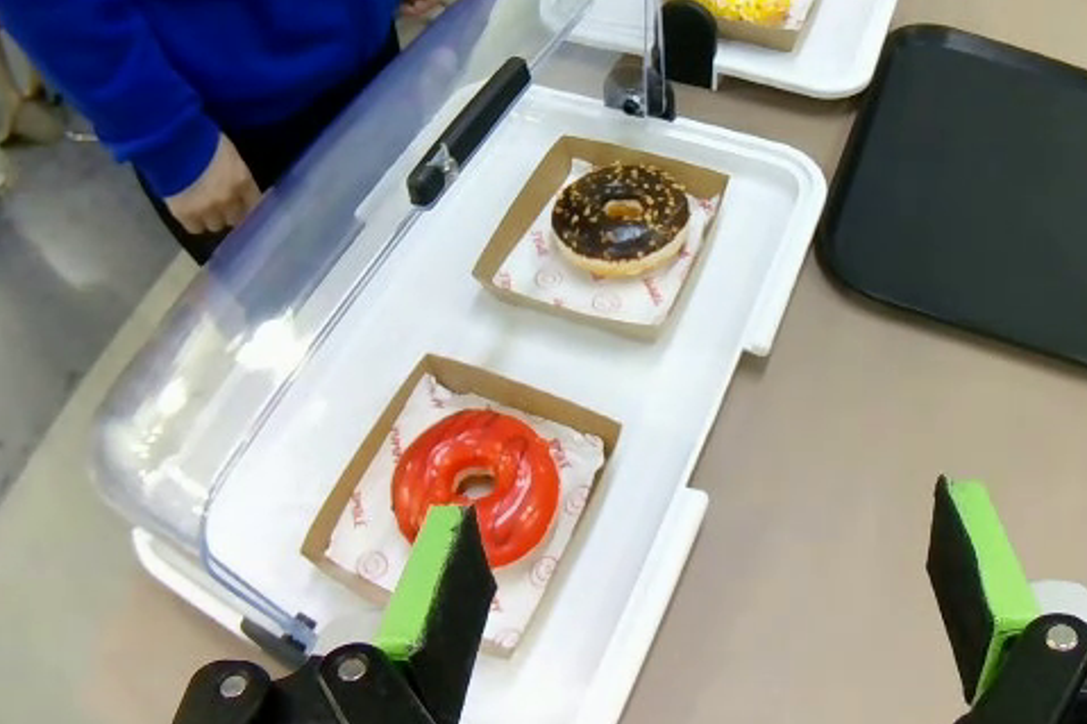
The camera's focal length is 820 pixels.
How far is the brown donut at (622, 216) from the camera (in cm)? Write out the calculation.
True size ≈ 9.1 cm
Edges: (552, 220), (686, 220)
Size in the image = 686 − 552 = 134 px
Depth = focal length × true size ÷ size in the image = 820 × 9.1 ÷ 134 = 55.7 cm
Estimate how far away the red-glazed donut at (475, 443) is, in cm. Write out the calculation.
True size ≈ 8.8 cm
Edges: (400, 460), (554, 508)
Size in the image = √((554 − 400)² + (508 − 460)²) = 161 px
Depth = focal length × true size ÷ size in the image = 820 × 8.8 ÷ 161 = 44.8 cm
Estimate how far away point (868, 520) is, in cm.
44.4
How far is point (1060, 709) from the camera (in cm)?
7.7
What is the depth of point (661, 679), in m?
0.391
